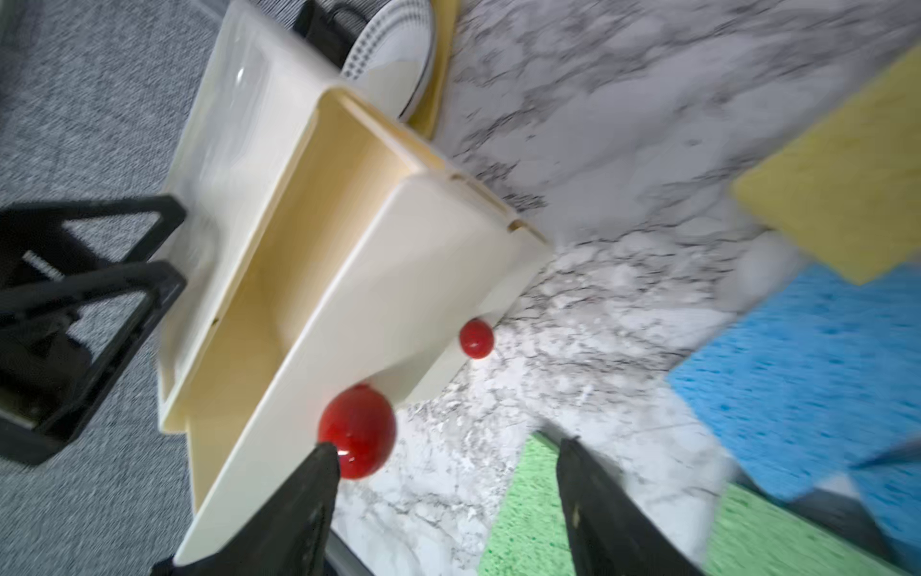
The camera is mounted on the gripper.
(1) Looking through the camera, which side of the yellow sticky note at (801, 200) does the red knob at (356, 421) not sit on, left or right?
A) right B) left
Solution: A
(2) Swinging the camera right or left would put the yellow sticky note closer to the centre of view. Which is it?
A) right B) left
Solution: A
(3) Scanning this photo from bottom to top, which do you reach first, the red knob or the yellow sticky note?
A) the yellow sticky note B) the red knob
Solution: B
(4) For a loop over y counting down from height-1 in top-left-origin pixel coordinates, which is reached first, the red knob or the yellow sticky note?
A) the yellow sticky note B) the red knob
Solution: B
